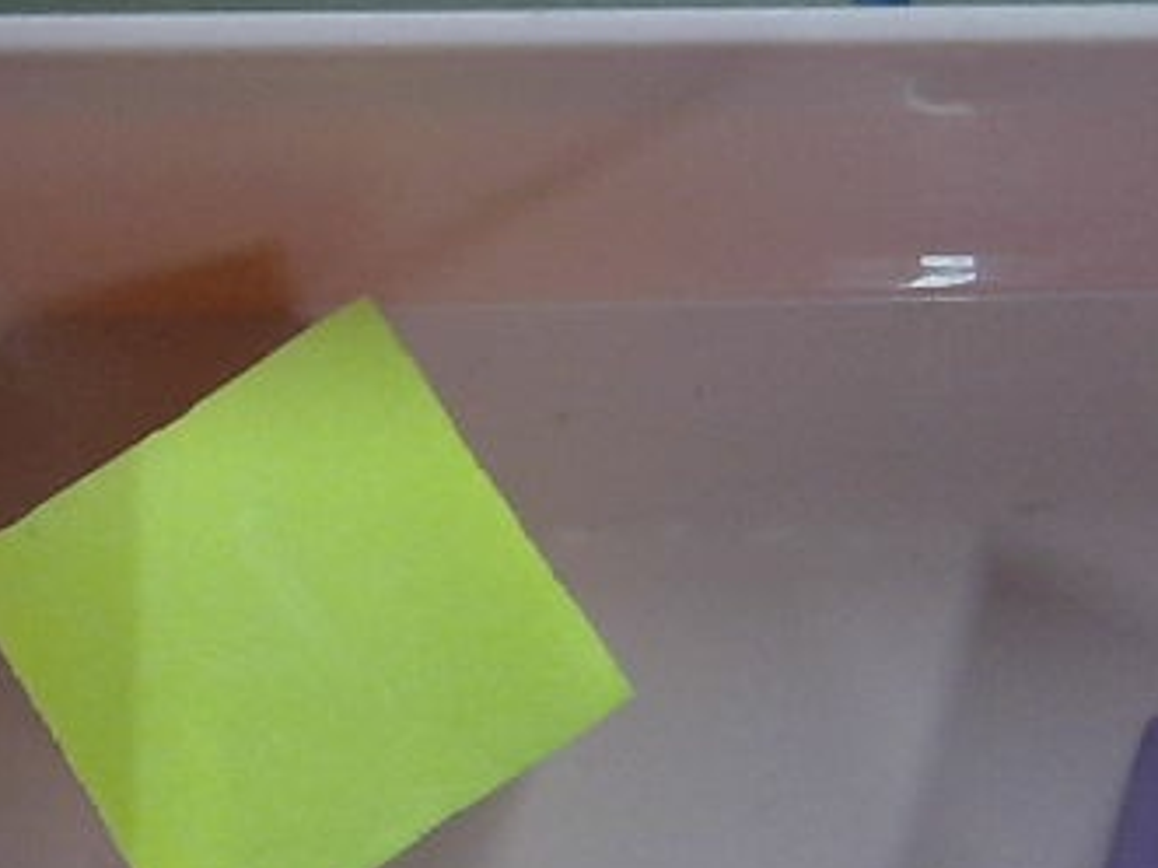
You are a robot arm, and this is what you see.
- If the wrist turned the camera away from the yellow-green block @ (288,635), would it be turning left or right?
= right
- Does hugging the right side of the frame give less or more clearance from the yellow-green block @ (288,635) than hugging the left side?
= more
